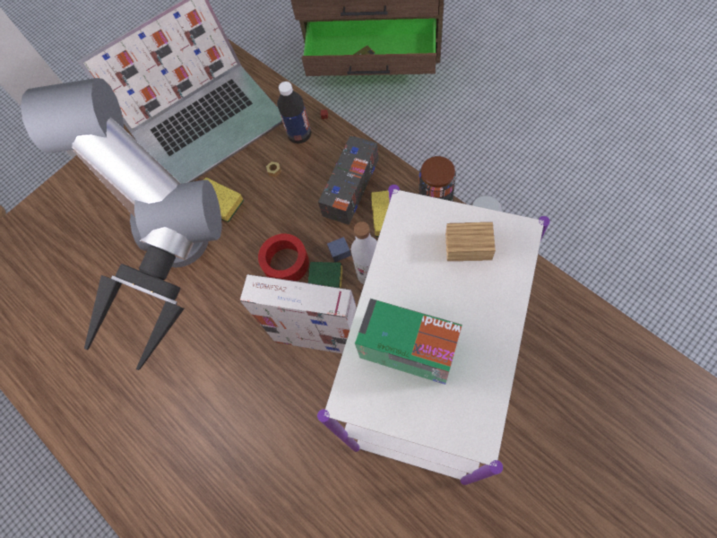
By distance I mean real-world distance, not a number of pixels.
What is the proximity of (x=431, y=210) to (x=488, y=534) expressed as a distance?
653mm

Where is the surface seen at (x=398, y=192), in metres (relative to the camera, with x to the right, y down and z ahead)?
(0.061, -0.116, 0.846)

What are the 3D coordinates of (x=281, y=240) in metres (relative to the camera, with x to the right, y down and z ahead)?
(-0.178, -0.066, 1.294)

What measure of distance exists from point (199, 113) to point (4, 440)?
4.267 ft

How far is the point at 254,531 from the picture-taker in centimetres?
110.1

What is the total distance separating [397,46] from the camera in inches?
86.60

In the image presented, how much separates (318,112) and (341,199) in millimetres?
327

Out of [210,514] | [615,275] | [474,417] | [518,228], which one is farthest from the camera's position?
[615,275]

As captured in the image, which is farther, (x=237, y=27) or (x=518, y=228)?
(x=237, y=27)

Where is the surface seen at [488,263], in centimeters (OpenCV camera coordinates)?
(18.5, -0.8, 78.9)

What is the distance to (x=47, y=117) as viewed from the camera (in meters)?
0.89

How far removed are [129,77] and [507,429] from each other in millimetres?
1239

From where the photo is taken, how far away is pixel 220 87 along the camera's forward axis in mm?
1532

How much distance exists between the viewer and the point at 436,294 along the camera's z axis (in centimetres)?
77.8

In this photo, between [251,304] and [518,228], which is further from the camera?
[251,304]

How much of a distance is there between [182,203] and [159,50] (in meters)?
0.69

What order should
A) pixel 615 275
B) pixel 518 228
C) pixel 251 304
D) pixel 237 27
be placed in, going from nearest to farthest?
1. pixel 518 228
2. pixel 251 304
3. pixel 615 275
4. pixel 237 27

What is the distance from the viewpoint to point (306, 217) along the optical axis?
4.476 ft

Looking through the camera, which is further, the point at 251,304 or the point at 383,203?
the point at 383,203

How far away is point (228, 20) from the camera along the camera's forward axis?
2526 mm

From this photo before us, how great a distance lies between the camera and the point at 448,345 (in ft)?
2.20

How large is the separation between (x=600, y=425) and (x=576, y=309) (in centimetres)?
24.5

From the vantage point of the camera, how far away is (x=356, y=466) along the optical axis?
3.709 ft
